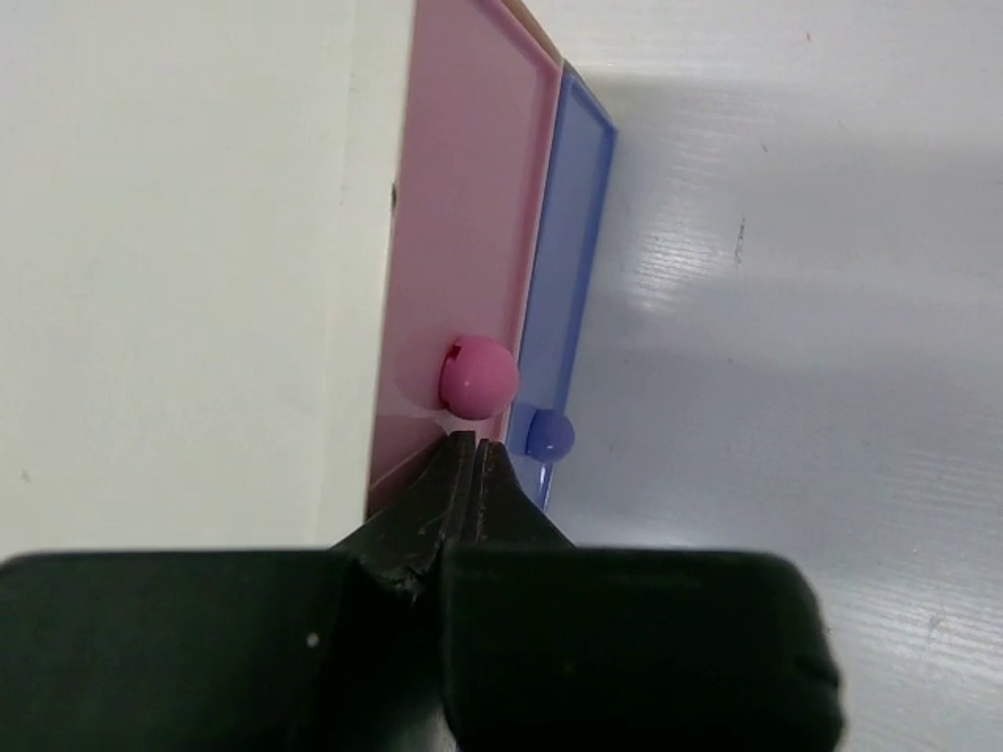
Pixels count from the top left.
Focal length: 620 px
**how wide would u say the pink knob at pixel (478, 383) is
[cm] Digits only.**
1.8

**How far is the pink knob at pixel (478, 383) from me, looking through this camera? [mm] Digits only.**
134

